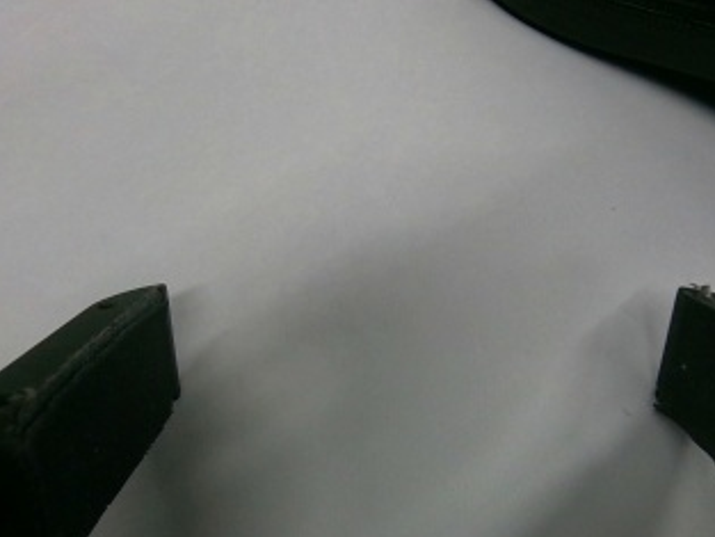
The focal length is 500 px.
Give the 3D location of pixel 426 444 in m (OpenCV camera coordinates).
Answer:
(0.014, 0.036, 0.100)

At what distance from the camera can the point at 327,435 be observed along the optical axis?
10.3 cm

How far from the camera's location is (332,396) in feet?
0.35

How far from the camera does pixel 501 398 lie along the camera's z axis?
0.10 m

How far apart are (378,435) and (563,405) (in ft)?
0.13

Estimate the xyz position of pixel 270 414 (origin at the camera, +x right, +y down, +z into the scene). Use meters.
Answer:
(-0.018, 0.031, 0.106)

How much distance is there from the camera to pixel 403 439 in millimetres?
101

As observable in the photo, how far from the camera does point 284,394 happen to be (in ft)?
0.35

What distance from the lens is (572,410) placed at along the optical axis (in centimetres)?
10.5

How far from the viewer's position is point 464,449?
10.0cm

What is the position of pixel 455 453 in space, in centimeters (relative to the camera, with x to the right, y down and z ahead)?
(2.0, 3.7, 9.9)

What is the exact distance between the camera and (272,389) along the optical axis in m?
0.11

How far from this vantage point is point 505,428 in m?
0.10
